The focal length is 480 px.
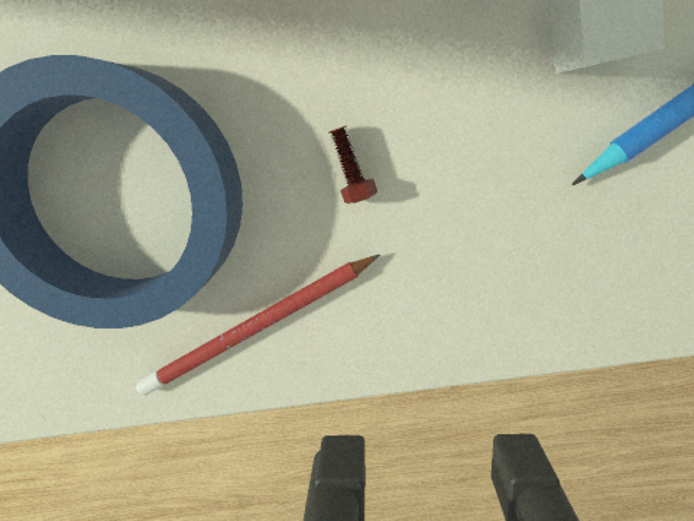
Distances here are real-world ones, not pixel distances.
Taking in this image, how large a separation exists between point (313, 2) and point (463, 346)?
6.20 inches

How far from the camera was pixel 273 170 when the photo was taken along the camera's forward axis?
20.1cm

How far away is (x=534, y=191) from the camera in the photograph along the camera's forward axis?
0.653ft

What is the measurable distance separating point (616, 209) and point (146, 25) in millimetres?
203

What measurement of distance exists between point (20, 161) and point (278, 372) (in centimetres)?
13.8

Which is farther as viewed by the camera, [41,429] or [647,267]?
[41,429]

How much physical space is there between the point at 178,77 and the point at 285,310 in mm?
103

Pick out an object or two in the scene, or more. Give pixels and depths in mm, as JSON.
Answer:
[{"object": "pen", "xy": [255, 324], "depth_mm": 213}, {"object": "block", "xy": [603, 31], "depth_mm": 157}, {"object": "bolt", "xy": [352, 170], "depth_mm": 191}]

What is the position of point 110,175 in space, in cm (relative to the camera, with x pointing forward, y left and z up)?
(20.5, 9.8, 3.5)

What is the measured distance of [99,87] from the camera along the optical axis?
172 millimetres

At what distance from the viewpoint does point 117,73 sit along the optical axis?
17.0cm

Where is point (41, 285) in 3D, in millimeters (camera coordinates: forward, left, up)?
(194, 119, -10)

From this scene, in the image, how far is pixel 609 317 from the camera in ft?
0.70

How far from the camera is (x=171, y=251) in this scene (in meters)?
0.21

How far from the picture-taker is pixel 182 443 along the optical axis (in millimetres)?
1016

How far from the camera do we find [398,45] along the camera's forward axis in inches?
7.31
